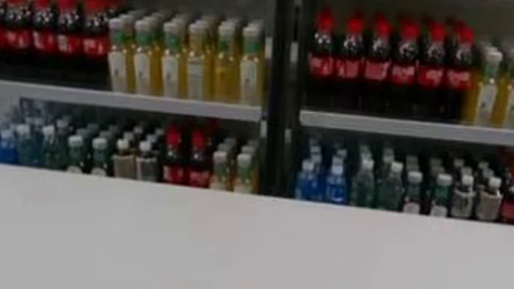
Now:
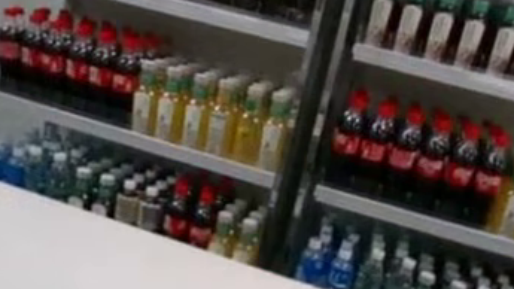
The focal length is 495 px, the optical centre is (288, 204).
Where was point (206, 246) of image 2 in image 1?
[207, 186]
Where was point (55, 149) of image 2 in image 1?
[41, 124]
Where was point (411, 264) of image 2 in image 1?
[399, 167]
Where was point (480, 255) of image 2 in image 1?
[459, 147]
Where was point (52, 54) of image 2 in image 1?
[17, 29]
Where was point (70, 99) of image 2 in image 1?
[45, 71]
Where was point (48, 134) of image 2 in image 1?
[27, 110]
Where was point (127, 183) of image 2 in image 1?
[119, 143]
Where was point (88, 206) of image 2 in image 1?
[88, 171]
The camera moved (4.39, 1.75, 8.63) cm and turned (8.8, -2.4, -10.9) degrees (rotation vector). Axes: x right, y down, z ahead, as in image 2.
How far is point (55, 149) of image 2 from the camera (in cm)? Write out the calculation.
In image 1: (41, 124)
Lens distortion: small
With the camera's turn undone = (41, 124) rotated by (-8.8, 2.4, 10.9) degrees = (82, 160)
Shift in x = 82 - 55 = 27 px
Pixels from centre = 82 - 288 = -206 px
Depth = (focal length * move right - pixels from centre * move ahead) / shift = (495 * 4.39 - (-206) * 8.63) / 27 = (2173.05 - (-1777.78)) / 27 = 3950.83 / 27 = 146.3 cm
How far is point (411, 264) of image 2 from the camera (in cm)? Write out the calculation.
In image 1: (399, 167)
Lens distortion: small
With the camera's turn undone = (399, 167) rotated by (-8.8, 2.4, 10.9) degrees = (419, 267)
Shift in x = 419 - 411 = 8 px, too small to triangulate
Depth by eye: about 125.6 cm
